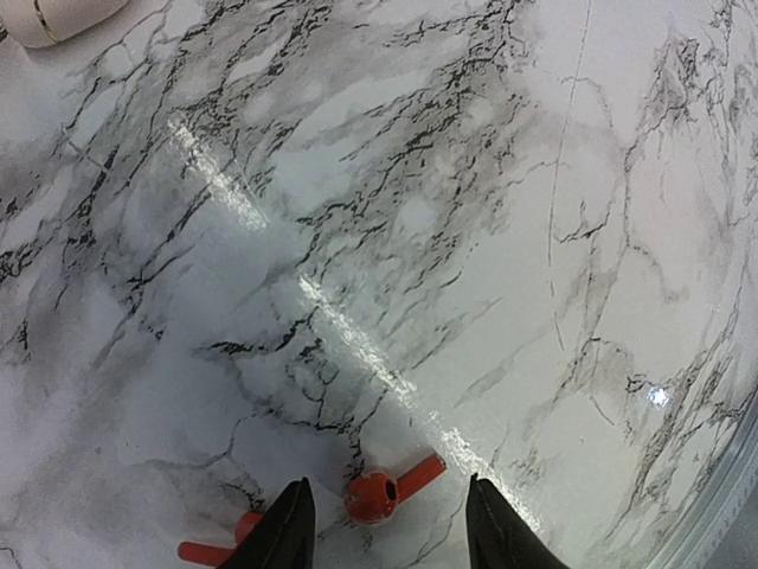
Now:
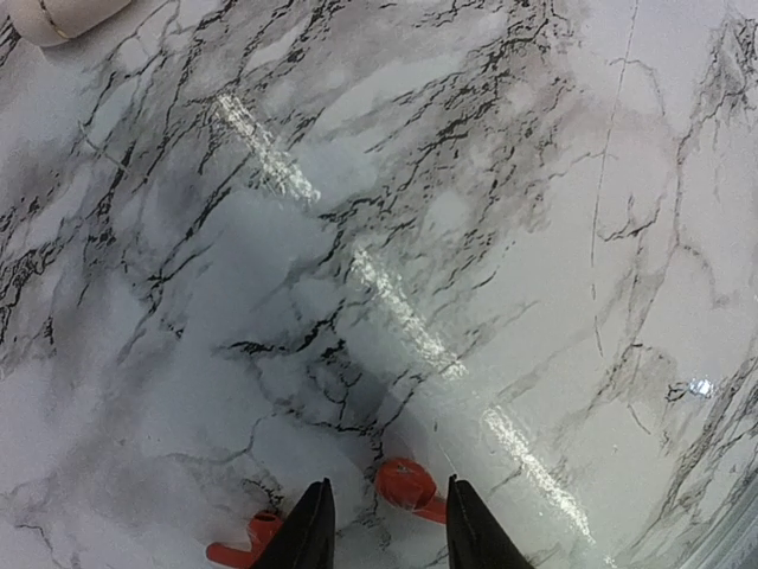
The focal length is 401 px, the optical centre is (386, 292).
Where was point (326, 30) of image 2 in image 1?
[304, 46]
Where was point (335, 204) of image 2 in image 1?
[312, 209]
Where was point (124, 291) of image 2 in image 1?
[104, 293]
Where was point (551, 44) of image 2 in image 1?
[508, 64]
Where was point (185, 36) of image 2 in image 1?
[170, 46]
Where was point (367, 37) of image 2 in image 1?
[342, 54]
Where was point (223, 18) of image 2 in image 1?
[207, 31]
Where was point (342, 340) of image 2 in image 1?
[319, 339]
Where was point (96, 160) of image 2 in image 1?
[78, 162]
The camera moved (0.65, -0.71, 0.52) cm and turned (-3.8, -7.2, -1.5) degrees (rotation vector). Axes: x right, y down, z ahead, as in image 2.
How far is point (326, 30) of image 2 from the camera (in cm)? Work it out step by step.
Match in image 1: (304, 46)
Lens distortion: too large to triangulate
Depth: about 9.0 cm
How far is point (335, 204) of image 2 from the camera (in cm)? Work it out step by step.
Match in image 1: (312, 209)
Lens distortion: small
Corrected for the turn = (312, 209) rotated by (3.8, 7.2, 1.5) degrees = (365, 181)
Disparity in x = 365 - 335 = 30 px
Pixels from centre = 365 - 386 = -21 px
Depth = (focal length * move right - pixels from centre * move ahead) / disparity = (401 * 0.65 - (-21) * 0.52) / 30 = (260.65 - (-10.92)) / 30 = 271.57 / 30 = 9.1 cm
